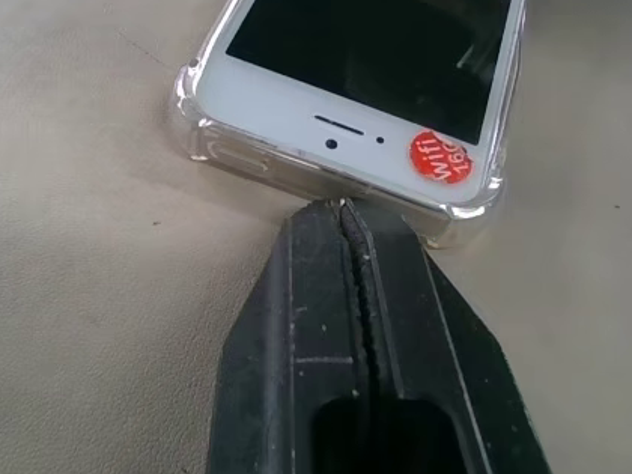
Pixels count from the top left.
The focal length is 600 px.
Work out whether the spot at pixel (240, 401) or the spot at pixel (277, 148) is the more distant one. The spot at pixel (277, 148)
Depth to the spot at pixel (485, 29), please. ~12.7 cm
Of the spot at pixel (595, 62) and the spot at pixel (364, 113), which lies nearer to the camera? The spot at pixel (364, 113)
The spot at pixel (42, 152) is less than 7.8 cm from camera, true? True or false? False
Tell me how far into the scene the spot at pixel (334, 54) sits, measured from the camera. ~11.7 cm
